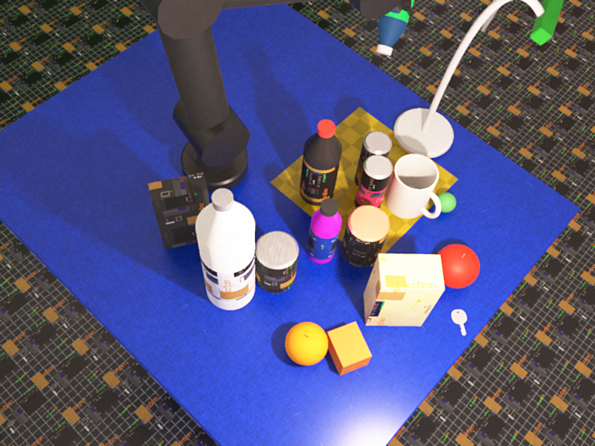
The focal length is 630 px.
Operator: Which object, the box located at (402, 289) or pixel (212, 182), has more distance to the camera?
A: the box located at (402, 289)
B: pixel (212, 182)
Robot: B
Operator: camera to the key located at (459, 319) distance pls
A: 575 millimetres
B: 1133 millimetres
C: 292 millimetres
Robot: B
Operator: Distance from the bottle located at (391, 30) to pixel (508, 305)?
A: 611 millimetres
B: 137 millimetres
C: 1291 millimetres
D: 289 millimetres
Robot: C
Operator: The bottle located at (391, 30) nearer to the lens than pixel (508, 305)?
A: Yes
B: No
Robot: A
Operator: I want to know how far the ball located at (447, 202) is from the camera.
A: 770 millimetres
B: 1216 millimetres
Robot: B
